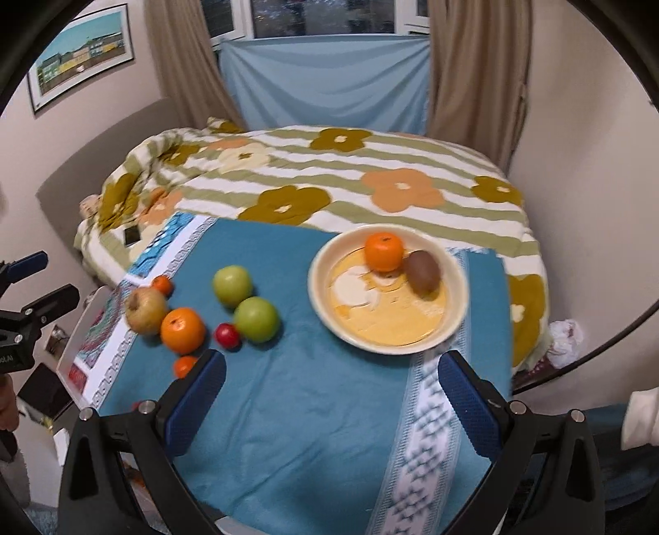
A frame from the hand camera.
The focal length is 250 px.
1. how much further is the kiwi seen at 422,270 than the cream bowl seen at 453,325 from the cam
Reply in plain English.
With the cream bowl seen at 453,325 set to zero depth, the kiwi seen at 422,270 sits at 4.8 cm.
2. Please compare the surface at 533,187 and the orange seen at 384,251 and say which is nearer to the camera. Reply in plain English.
Between the surface at 533,187 and the orange seen at 384,251, the one closer to the camera is the orange seen at 384,251.
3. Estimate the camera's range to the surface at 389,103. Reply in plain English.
The surface at 389,103 lies at roughly 119.6 cm from the camera.
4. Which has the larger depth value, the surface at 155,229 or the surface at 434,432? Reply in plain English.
When the surface at 155,229 and the surface at 434,432 are compared by camera distance, the farther is the surface at 155,229.
